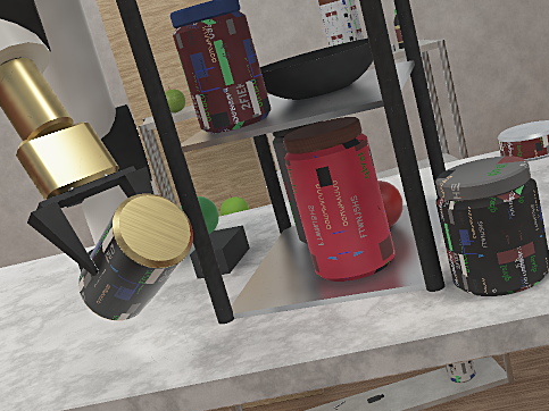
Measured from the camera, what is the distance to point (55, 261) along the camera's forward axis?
3.890 ft

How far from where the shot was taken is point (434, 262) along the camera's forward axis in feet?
2.218

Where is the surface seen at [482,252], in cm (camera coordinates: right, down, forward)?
(17.2, 3.9, 62.5)

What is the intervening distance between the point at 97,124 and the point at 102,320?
0.239 meters

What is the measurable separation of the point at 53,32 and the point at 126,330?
1.127 ft

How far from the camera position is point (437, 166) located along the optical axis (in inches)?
36.01

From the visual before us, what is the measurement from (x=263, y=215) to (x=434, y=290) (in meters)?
0.465

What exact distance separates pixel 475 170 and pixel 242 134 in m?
0.208

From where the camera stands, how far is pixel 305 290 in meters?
0.758

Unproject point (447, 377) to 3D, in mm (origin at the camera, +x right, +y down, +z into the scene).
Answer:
(501, 499, 2178)

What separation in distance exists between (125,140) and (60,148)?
28.6 cm

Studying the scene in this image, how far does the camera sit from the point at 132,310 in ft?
2.169

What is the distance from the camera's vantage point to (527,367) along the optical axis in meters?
2.142

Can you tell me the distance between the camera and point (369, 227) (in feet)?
2.410

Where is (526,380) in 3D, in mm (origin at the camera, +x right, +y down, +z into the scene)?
(698, 486, 2076)

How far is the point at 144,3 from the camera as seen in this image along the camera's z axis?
2.049 m

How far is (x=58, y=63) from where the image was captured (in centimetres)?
87.7

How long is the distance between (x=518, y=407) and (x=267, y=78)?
150.6cm
